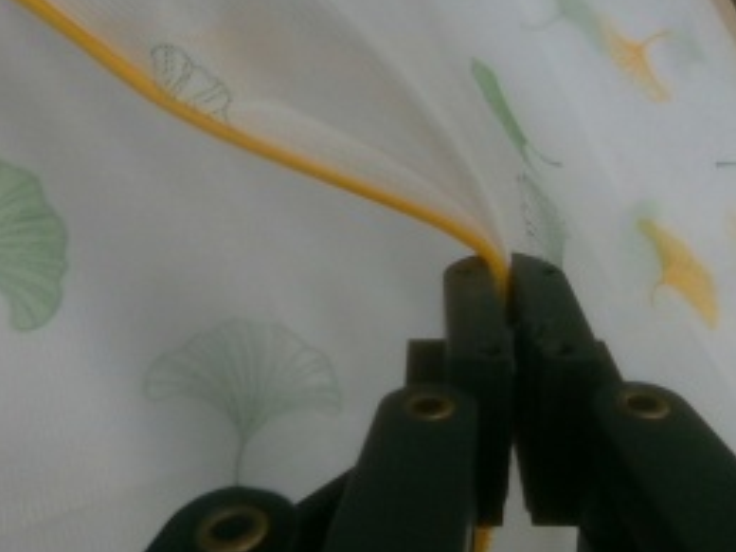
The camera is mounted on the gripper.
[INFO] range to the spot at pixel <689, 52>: 33.3 cm
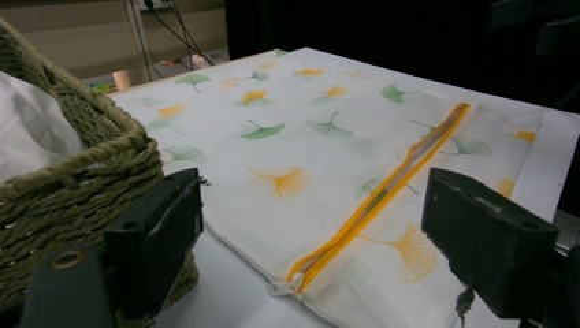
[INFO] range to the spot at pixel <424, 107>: 43.2 cm
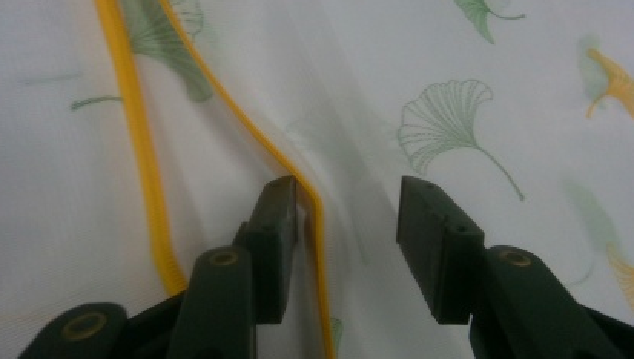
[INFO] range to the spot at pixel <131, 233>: 9.2 cm
